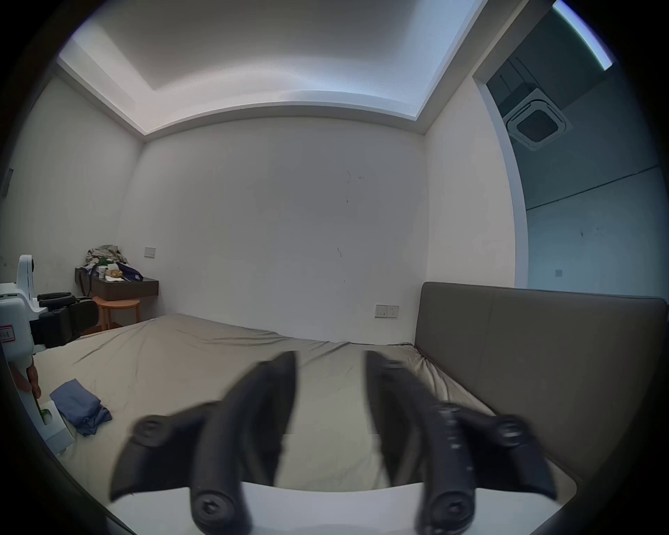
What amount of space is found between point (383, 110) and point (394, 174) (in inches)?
24.09

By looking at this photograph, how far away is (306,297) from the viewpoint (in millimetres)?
1398

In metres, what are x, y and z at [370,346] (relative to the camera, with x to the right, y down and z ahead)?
(0.260, 0.566, 1.352)

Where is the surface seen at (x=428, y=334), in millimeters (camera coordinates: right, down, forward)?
(616, 441, 1167)

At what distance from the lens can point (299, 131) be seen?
1.431 metres

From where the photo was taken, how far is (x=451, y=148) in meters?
1.061

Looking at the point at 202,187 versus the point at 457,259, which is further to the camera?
the point at 202,187

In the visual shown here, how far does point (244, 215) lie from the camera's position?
1.400 meters

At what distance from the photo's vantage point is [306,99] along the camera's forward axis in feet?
4.376

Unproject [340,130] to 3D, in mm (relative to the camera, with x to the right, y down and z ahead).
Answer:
(51, -1186, 1444)

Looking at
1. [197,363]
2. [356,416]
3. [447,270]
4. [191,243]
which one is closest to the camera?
[356,416]

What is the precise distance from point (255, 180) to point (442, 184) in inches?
56.67

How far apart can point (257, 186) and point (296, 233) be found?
51.6cm

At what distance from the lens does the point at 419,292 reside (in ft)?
4.653

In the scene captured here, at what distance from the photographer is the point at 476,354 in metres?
0.673

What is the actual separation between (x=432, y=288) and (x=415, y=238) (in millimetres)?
430

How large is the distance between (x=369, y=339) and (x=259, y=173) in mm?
1567

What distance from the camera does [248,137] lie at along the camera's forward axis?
4.638ft

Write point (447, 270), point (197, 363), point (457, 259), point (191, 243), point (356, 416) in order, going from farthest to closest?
1. point (191, 243)
2. point (447, 270)
3. point (457, 259)
4. point (197, 363)
5. point (356, 416)

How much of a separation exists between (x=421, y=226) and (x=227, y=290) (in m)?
1.597

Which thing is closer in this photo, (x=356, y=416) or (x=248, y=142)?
(x=356, y=416)

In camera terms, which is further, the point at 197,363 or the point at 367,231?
the point at 367,231

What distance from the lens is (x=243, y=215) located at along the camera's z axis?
1399 mm
